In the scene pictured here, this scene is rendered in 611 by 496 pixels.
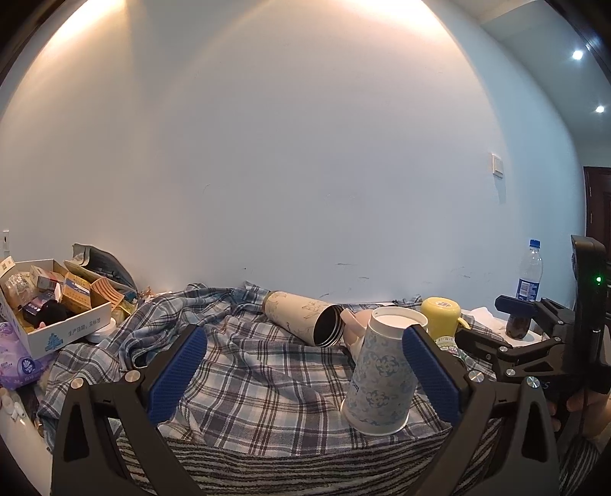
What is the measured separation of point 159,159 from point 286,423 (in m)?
0.628

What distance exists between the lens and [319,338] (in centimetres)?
40.6

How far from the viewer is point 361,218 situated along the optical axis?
61.6 centimetres

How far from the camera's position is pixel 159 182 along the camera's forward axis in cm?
49.8

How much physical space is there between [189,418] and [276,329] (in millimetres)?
257

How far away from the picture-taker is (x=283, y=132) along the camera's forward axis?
1.767 feet

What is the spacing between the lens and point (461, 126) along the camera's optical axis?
25.11 inches

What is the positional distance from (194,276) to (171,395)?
54.4cm

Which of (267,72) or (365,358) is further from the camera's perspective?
(267,72)

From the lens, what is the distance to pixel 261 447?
0.179m

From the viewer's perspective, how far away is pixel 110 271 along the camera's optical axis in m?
0.457

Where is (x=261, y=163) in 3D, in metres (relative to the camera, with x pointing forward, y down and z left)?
(0.543, -0.233, 0.108)

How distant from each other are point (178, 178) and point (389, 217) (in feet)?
1.904

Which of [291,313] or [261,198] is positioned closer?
[291,313]

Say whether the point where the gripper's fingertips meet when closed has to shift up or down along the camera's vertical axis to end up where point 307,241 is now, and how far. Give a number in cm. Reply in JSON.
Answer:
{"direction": "up", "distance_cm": 7.4}

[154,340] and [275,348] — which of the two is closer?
[154,340]

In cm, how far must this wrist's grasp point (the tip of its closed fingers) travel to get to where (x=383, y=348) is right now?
11.0

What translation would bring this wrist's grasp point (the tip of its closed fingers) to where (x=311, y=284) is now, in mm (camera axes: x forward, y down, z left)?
(490, 39, -17)

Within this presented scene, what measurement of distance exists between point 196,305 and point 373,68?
834 mm

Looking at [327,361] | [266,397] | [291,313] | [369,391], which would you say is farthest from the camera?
[291,313]

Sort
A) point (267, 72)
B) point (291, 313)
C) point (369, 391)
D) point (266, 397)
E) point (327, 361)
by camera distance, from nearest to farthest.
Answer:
point (369, 391), point (266, 397), point (327, 361), point (291, 313), point (267, 72)

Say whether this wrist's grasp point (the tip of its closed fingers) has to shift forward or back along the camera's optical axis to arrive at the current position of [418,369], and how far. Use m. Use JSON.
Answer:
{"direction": "back", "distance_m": 0.039}

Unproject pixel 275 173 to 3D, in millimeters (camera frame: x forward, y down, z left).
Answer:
(554, -207, 73)

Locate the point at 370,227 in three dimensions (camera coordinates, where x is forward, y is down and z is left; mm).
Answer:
(626, -81, -180)

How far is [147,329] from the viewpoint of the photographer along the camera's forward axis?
278 mm

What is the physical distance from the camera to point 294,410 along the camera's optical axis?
0.243 meters

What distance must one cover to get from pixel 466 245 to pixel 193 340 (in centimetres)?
89.8
